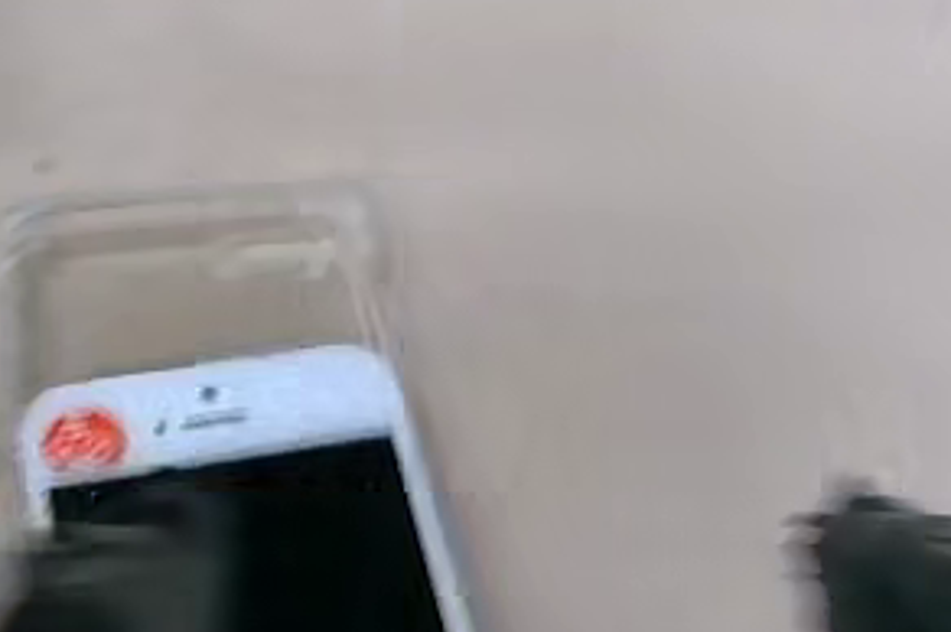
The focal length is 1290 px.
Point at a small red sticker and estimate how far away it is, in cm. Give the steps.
Location: (89, 438)
Edge pixels: (43, 441), (124, 435)
Size in pixels = sqrt((124 - 43)^2 + (441 - 435)^2) = 81 px
Physical size ≈ 1.1 cm
Distance = focal length * physical size / size in pixels = 1290 * 1.1 / 81 = 17.5 cm
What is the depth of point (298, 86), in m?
0.211
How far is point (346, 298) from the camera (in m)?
0.197
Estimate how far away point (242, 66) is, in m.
0.211
